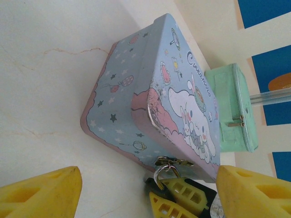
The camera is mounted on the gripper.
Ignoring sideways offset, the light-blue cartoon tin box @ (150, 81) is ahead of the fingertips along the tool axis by 5.5 cm.
